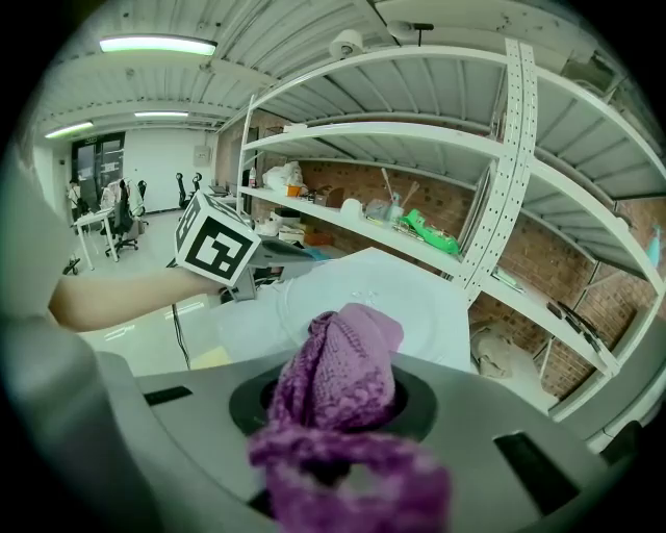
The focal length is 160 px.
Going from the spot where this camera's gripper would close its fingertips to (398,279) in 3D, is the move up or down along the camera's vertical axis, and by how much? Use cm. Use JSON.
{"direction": "up", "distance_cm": 2.8}

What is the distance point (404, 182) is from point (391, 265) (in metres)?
1.001

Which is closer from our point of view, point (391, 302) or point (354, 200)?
point (391, 302)

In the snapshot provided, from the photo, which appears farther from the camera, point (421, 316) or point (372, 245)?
point (372, 245)

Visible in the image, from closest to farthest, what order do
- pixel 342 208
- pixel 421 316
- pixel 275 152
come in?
pixel 421 316, pixel 342 208, pixel 275 152

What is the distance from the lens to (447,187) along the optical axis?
874mm

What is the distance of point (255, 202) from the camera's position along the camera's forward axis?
2.426 m

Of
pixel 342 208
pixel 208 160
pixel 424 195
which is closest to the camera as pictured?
pixel 342 208

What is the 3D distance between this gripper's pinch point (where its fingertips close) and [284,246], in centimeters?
18.4

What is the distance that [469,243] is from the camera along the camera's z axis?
812mm

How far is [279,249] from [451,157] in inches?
33.99

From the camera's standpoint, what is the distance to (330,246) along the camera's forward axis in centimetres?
159.4

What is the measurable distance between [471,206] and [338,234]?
3.801 feet

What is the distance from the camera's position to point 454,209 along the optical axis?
0.892 meters

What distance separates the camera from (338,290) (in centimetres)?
21.8

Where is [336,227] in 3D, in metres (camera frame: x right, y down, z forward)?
(0.001, -0.414, 1.577)

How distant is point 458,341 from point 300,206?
0.897 metres

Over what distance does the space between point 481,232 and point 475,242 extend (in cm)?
3.6

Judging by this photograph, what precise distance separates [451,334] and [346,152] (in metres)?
1.308

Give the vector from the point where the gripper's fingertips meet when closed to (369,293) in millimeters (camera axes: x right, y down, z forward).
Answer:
(58, -14, 131)

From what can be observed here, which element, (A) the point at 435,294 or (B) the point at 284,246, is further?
(A) the point at 435,294

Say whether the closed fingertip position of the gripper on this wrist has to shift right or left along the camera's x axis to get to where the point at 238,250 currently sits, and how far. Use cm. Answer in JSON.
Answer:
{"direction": "left", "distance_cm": 9.6}

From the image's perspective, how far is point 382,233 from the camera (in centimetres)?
60.1

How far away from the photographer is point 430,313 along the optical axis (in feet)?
0.758

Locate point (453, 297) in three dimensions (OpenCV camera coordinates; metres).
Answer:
(0.260, 0.066, 0.301)

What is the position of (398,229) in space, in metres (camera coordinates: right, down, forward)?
(0.267, -0.167, 0.647)

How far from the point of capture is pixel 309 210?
2.671ft
